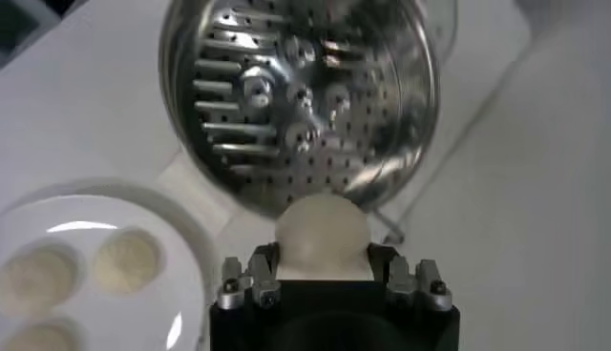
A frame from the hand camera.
1. Does the gap between the lens and the point at (482, 79) exceed 0.28 m?
A. Yes B. No
A. Yes
2. From where this photo was taken, how far away is the point at (446, 83)?
A. 0.632 m B. 1.147 m
A. 0.632 m
3. depth of the point at (217, 178)
A. 0.529 m B. 0.178 m C. 0.307 m
C. 0.307 m
4. From the camera, how far is the point at (163, 333)?
A. 0.466 m B. 0.272 m
A. 0.466 m
5. How far is the point at (50, 121) from me, looking through this camera?
A. 0.211 m B. 0.422 m
B. 0.422 m
6. What's the camera depth reading for the point at (43, 202)?
A. 0.838 m B. 1.708 m C. 3.483 m D. 0.411 m
D. 0.411 m
